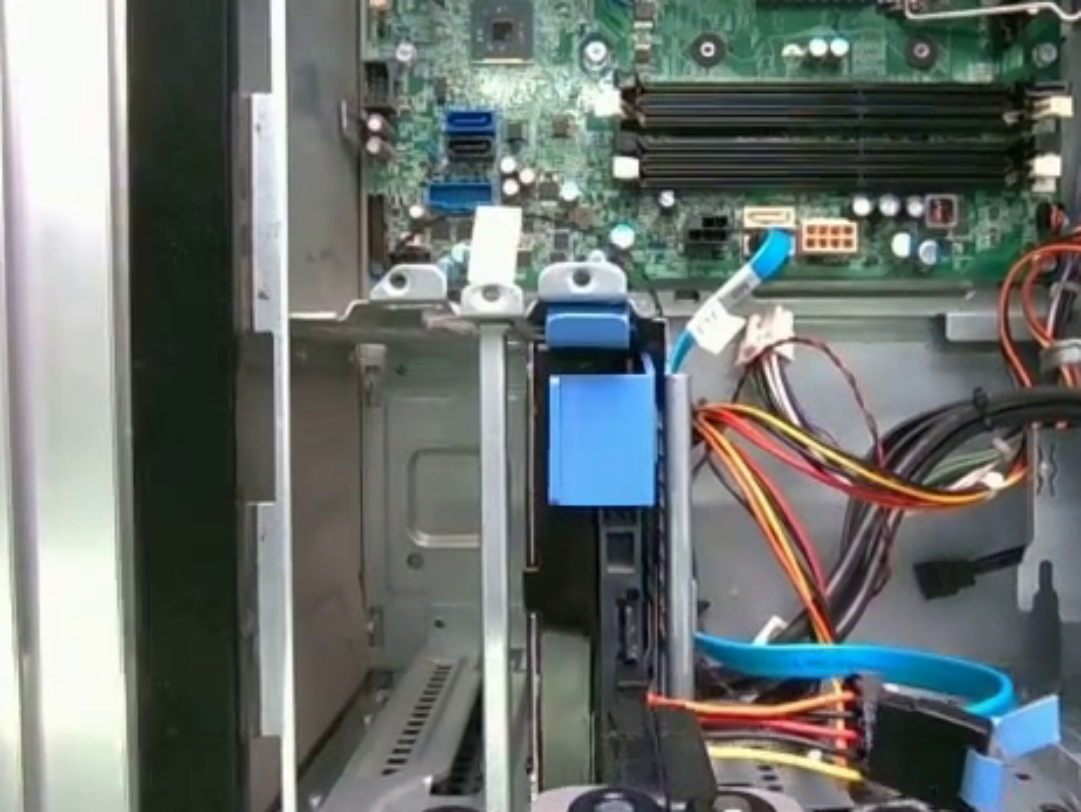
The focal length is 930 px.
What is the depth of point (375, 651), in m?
0.333
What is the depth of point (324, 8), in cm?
28.3
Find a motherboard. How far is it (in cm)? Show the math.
Position in the image: (635, 29)
Opposite edges: (363, 49), (1061, 49)
Size in pixels = 1061 - 363 = 698 px
Real size ≈ 24.2 cm
Depth = focal length * real size / size in pixels = 930 * 24.2 / 698 = 32.2 cm
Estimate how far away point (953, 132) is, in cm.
31.8
